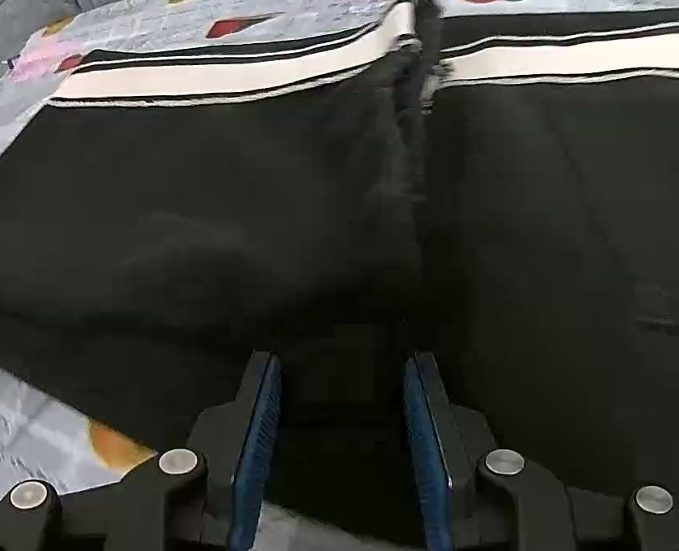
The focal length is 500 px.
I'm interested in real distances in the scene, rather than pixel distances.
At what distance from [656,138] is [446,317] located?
0.438 ft

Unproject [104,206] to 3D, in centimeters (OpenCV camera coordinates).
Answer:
(-11.5, -3.2, 22.5)

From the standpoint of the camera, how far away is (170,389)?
6.18 inches

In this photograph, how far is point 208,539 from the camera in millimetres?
67

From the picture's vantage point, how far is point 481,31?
0.27 m

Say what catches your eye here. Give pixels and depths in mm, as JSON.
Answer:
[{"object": "pants", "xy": [619, 207], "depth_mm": 167}]

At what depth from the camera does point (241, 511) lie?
7.4 cm

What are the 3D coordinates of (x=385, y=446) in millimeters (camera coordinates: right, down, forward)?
(12, 46, 128)

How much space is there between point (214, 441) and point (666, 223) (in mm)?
167

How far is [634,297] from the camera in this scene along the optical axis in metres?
0.14

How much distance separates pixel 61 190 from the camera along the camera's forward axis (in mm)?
246

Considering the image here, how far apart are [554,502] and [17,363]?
0.21 meters

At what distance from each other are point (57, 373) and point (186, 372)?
6.5 cm

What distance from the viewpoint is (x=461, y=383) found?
138 mm

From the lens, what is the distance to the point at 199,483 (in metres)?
0.08

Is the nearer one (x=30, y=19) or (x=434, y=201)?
(x=434, y=201)

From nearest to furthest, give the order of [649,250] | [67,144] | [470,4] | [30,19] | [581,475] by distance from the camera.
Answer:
[581,475], [649,250], [67,144], [470,4], [30,19]

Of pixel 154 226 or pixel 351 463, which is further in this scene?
pixel 154 226
